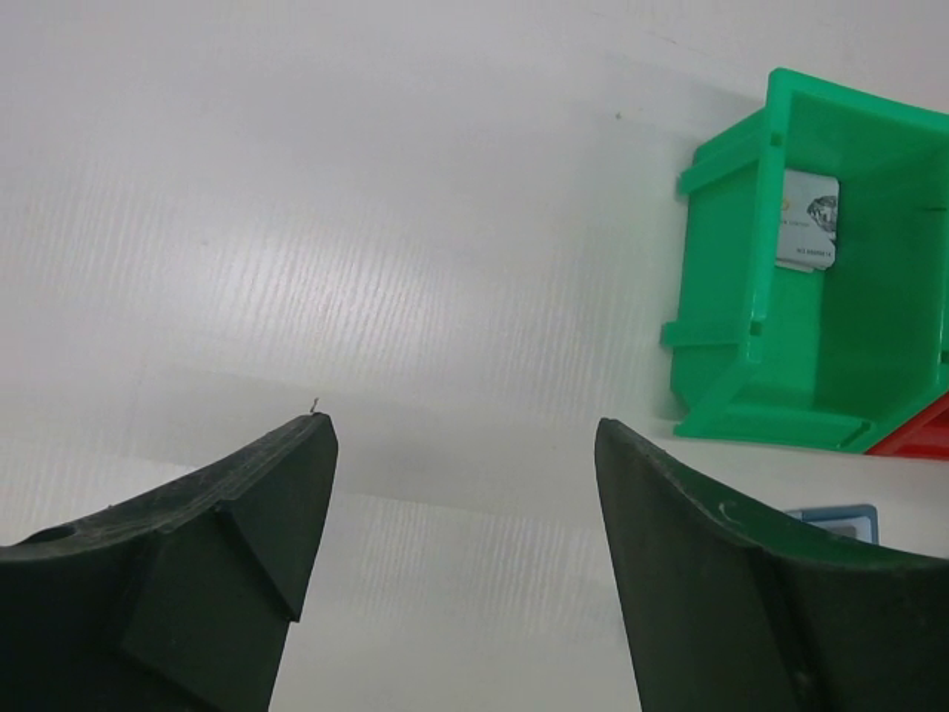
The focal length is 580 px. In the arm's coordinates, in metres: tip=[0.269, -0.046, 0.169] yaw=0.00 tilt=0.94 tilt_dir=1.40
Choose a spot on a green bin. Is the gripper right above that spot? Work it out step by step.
Green bin: pixel (811, 359)
Where the gripper would land: (405, 401)
Offset right in the image ≈ 0.251 m
Offset up in the image ≈ 0.026 m
Image right, in the arm's axes = (cos(yaw), sin(yaw)) = (cos(0.00), sin(0.00)) = (1.000, 0.000)
Image up, in the arm's axes = (-sin(yaw), cos(yaw)) = (0.000, 1.000)
Move = offset right × image right + offset up × image up = 0.251 × (1.000, 0.000) + 0.026 × (0.000, 1.000) = (0.251, 0.026) m
New position = tip + move = (0.269, -0.046) + (0.251, 0.026) = (0.520, -0.020) m
Distance to move = √(0.251² + 0.026²) = 0.252 m
Lined up (within 0.02 m)? 0.252 ≥ 0.02, so no
